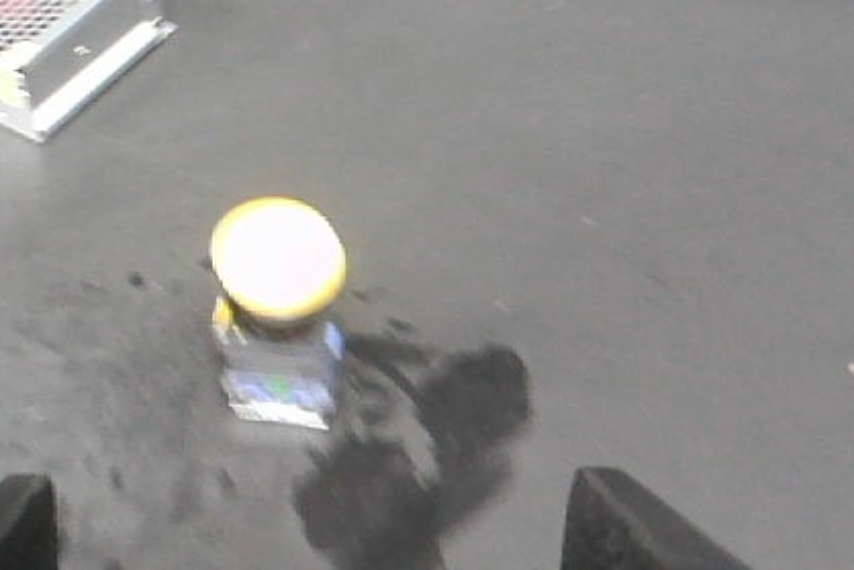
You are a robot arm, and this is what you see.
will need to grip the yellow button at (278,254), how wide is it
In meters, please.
0.039 m
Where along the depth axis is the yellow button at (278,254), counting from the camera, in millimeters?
306 mm
